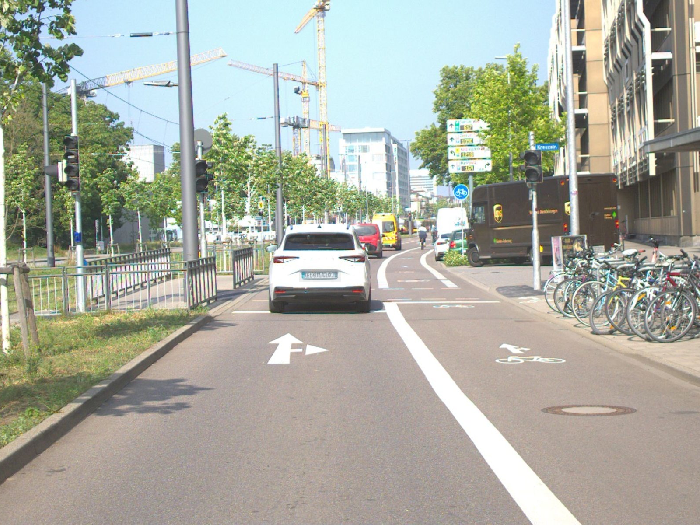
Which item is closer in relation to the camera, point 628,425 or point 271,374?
point 628,425

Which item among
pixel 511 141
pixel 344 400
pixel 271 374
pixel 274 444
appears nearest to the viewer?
pixel 274 444

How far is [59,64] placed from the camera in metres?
17.8

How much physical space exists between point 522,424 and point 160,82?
20545 millimetres

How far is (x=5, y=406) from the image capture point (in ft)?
40.7

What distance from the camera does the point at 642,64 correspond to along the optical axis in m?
78.4

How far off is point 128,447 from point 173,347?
7.71 m

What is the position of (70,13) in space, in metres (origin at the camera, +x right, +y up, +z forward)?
(-3.33, 2.94, 17.77)

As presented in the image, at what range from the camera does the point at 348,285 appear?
1009 inches

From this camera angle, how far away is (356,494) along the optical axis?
8.64m

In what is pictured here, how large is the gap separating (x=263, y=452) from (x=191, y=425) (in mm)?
1483

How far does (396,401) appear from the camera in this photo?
13.4m

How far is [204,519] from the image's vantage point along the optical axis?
25.6 feet

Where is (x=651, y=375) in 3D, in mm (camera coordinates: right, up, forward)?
(3093, -1154, 15458)

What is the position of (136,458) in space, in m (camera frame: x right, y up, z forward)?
(-1.42, -1.29, 9.93)

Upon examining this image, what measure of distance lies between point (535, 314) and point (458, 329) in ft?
10.9

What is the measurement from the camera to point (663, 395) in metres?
13.6

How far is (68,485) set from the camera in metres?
8.95

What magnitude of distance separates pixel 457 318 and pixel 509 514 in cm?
1671

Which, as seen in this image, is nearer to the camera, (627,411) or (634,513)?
(634,513)

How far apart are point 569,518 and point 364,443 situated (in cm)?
300

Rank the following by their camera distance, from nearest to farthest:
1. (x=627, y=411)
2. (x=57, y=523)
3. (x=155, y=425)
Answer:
(x=57, y=523) < (x=155, y=425) < (x=627, y=411)

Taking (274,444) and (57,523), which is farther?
(274,444)
